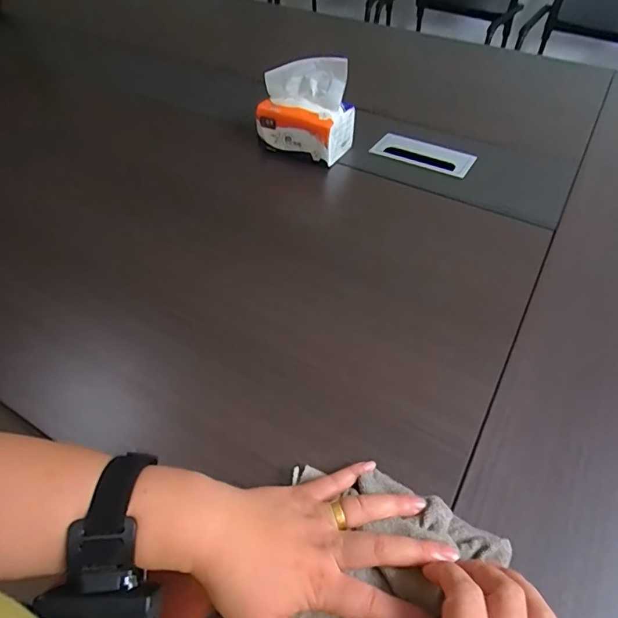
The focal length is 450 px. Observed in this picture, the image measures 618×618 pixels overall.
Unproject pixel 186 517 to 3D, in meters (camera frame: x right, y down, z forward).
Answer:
(-0.074, 0.127, 0.276)

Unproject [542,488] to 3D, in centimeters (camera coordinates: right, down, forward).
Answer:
(18.8, 14.4, 36.6)

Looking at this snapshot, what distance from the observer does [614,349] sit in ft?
1.511

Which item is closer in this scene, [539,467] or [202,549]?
[202,549]

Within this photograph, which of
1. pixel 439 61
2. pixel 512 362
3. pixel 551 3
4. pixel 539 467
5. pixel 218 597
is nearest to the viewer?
pixel 218 597

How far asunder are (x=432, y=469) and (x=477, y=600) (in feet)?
0.396

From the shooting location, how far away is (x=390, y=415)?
0.407 m

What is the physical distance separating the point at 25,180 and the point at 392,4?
162.4cm

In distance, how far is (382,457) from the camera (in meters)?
0.377

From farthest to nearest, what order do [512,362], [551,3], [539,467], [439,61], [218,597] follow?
1. [551,3]
2. [439,61]
3. [512,362]
4. [539,467]
5. [218,597]

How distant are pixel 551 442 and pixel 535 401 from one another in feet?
0.135

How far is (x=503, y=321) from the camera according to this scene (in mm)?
494

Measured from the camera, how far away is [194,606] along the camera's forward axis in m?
0.672

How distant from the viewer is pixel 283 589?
27.6 centimetres

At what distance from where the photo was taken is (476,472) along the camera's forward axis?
0.372 meters

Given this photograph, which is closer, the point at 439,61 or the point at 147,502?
the point at 147,502

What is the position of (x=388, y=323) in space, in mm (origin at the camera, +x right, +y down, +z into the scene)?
(88, 16, 499)

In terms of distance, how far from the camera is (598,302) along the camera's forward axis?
1.638ft

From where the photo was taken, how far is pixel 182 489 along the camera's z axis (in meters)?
0.289

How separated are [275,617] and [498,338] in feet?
1.103

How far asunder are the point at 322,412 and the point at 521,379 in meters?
0.196

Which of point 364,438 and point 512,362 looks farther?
point 512,362

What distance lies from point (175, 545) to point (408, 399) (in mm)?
236
